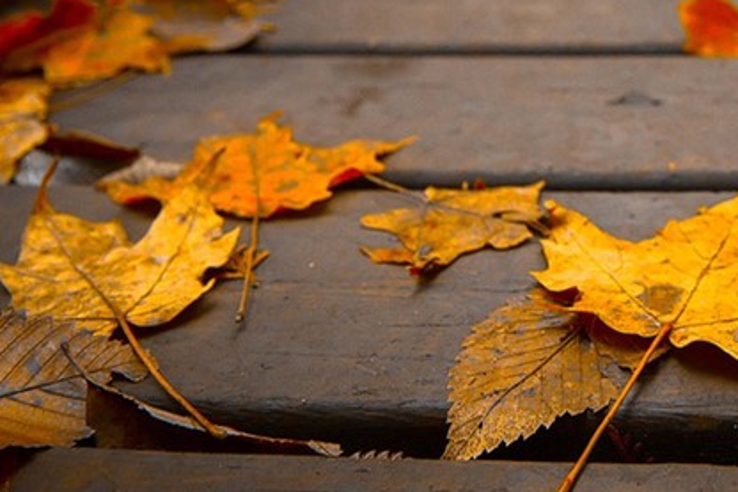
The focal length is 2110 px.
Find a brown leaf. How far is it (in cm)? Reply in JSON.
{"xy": [529, 373], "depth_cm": 67.0}
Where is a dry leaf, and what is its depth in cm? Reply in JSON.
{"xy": [719, 281], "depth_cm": 72.2}
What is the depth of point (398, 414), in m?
0.657
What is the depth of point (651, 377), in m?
0.673
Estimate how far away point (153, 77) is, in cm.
96.1
